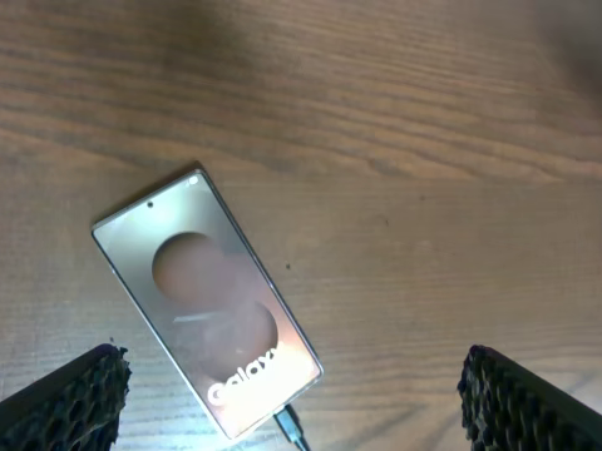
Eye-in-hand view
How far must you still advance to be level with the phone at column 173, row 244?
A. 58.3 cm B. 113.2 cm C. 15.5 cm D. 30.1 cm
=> C
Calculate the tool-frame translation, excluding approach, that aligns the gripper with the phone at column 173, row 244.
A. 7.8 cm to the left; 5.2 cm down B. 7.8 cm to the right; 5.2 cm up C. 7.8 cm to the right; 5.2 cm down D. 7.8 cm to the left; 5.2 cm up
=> A
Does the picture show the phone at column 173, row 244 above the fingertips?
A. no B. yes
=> B
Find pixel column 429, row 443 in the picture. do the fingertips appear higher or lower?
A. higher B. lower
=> A
